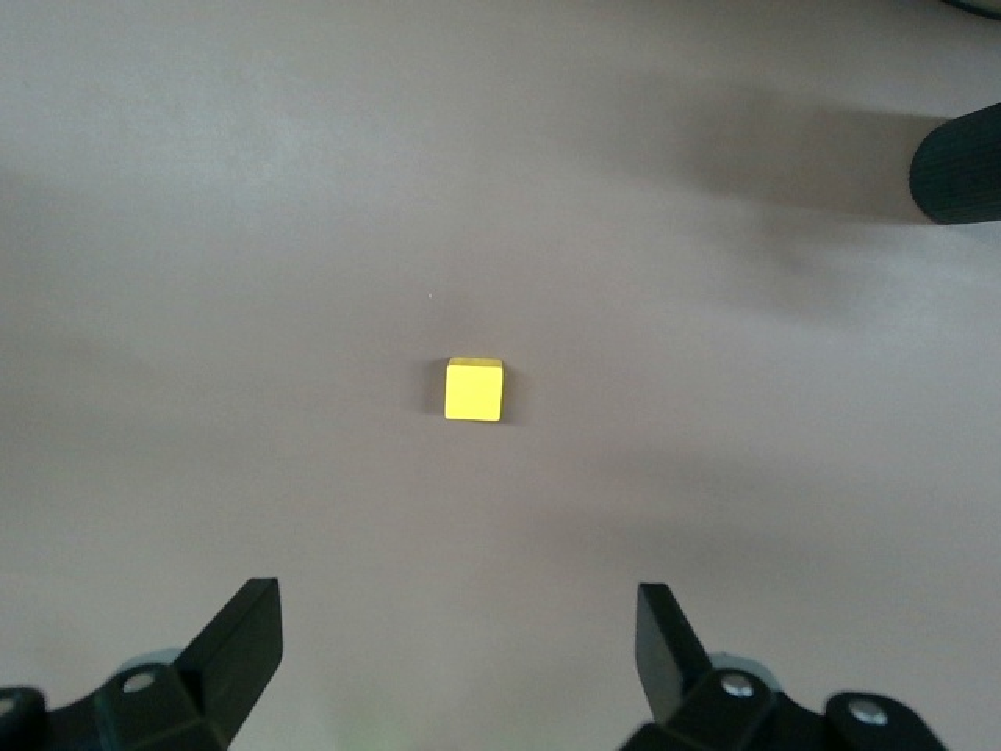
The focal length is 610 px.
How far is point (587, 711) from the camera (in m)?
0.648
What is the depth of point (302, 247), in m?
0.559
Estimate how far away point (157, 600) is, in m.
0.618
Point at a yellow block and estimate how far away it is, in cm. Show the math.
Position in the image: (474, 379)
Endpoints: (472, 419), (475, 358)
Apparent span = √((475 − 472)² + (419 − 358)²) = 61 px
Real span ≈ 5.5 cm
Depth = focal length × real span ÷ apparent span = 610 × 5.5 ÷ 61 = 55.0 cm
